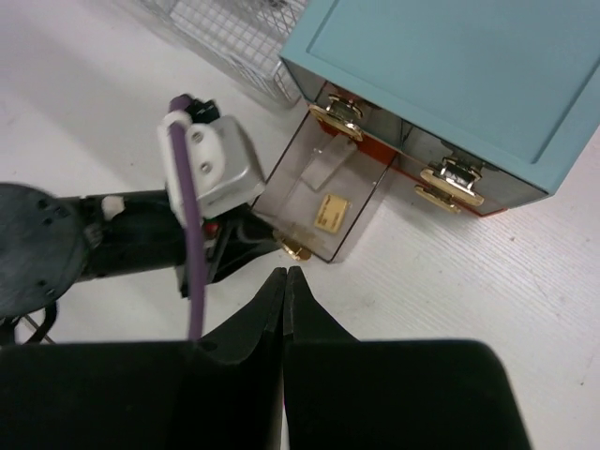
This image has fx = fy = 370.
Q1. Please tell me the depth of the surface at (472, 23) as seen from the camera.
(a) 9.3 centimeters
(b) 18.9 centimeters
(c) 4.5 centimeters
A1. b

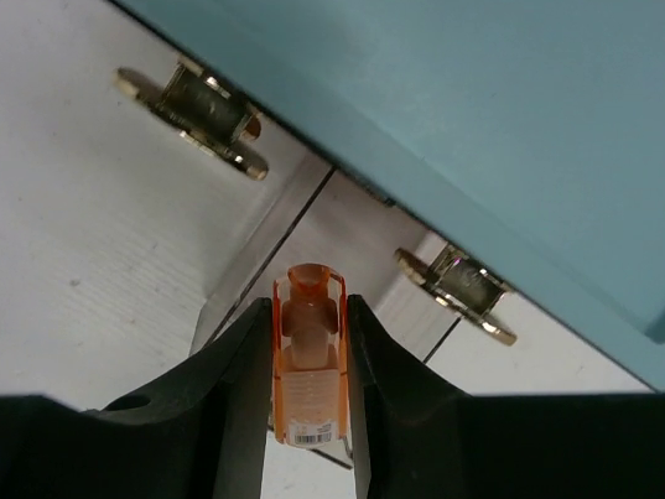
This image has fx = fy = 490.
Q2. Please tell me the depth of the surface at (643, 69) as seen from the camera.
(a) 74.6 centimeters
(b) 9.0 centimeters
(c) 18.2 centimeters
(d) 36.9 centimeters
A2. b

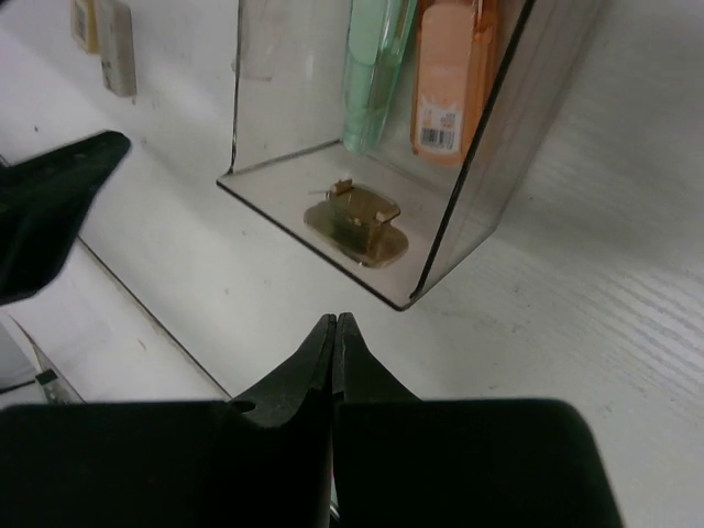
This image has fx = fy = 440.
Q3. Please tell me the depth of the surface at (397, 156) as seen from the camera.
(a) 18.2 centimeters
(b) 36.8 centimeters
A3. a

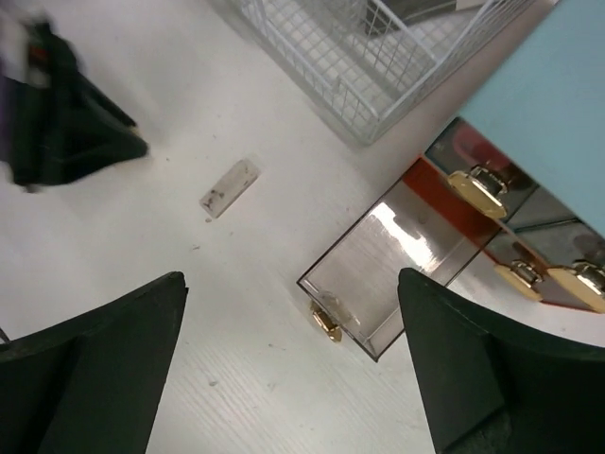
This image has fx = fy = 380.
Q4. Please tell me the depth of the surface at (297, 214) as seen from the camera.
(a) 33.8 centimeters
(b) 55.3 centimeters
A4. a

